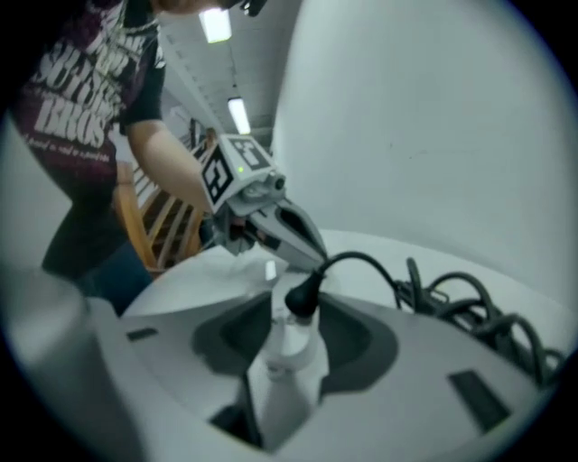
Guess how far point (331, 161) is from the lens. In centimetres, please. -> 57.4 cm, roughly.
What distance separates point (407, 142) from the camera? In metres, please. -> Roughly 0.215 m from the viewpoint.
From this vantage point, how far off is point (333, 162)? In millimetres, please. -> Approximately 560 mm.
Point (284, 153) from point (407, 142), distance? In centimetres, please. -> 169.1 cm
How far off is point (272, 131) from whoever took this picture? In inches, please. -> About 105.5 in from the camera.
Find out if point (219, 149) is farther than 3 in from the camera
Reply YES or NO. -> YES
